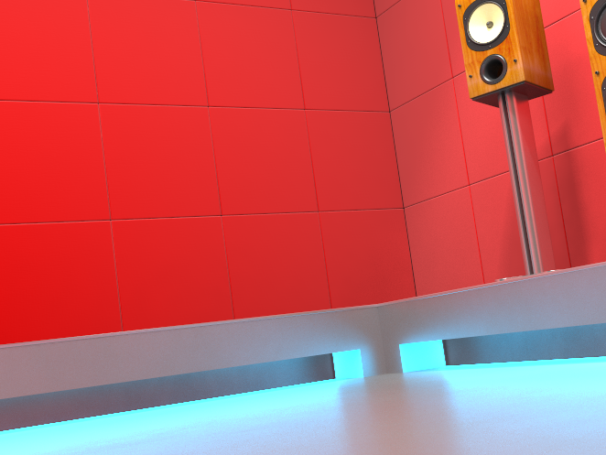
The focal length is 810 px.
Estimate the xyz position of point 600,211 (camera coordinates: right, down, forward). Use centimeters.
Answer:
(111, -6, 304)

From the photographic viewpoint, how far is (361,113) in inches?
160

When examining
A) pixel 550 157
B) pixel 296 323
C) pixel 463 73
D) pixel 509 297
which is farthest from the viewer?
pixel 463 73

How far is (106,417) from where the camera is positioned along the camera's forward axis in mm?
2472

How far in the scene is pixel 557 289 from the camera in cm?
220

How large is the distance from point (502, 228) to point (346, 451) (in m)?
2.58

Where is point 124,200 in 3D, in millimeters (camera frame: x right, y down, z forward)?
(-746, -111, 3394)

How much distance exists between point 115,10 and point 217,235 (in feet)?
3.50

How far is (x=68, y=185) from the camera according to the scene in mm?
3290

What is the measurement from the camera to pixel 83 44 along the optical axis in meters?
3.44

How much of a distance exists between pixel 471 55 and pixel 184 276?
150 centimetres

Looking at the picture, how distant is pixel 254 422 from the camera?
165 centimetres

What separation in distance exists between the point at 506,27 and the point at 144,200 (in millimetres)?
1623

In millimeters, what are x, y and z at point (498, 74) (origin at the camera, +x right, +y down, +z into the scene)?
(706, -551, 2968)

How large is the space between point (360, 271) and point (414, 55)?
3.54 ft

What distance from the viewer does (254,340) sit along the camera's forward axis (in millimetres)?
2684

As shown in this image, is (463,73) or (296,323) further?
(463,73)

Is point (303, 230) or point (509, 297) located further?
point (303, 230)

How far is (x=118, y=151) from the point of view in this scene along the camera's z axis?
342 cm

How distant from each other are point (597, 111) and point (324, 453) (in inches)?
93.0

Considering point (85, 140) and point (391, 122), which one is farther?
point (391, 122)

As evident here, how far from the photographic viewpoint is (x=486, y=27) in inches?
109

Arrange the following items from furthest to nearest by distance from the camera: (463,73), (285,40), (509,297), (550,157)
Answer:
(285,40), (463,73), (550,157), (509,297)
